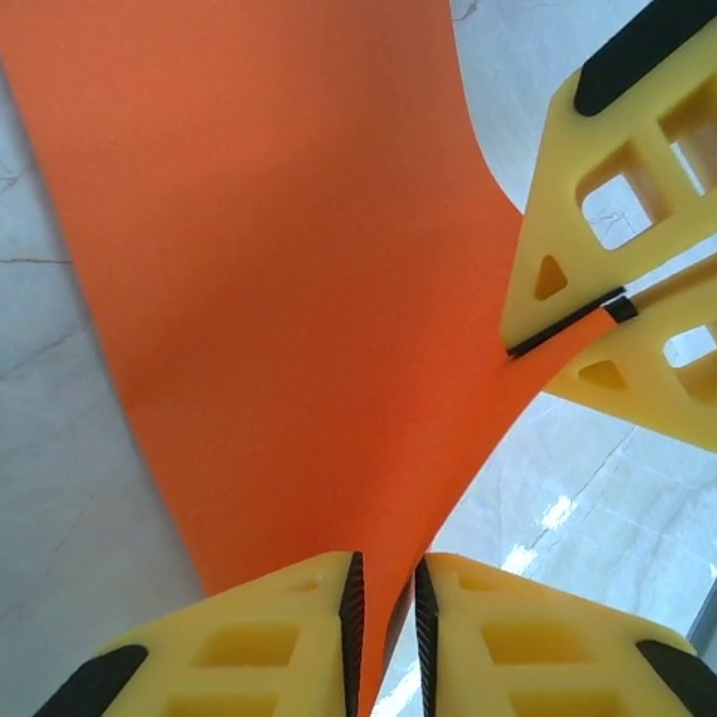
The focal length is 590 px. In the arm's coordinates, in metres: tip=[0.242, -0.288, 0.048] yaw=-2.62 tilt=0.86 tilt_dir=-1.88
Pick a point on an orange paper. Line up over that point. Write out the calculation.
Orange paper: at (292, 227)
Where the gripper would land: (286, 548)
Error right in the picture: about 0.000 m
Error up in the picture: about 0.064 m
Picture right, in the arm's axes = (cos(yaw), sin(yaw)) = (cos(-2.62), sin(-2.62)) = (-0.867, -0.498)
Picture up, in the arm's axes = (-sin(yaw), cos(yaw)) = (0.498, -0.867)
Move = error right * picture right + error up * picture up = 0.000 * (-0.867, -0.498) + 0.064 * (0.498, -0.867) = (0.032, -0.055) m
Target = tip + move = (0.242, -0.288) + (0.032, -0.055) = (0.274, -0.343) m
Length of the move = sqrt(0.032^2 + (-0.055)^2) = 0.064 m
Lined up before the move (within 0.02 m)? 0.064 >= 0.02, so no
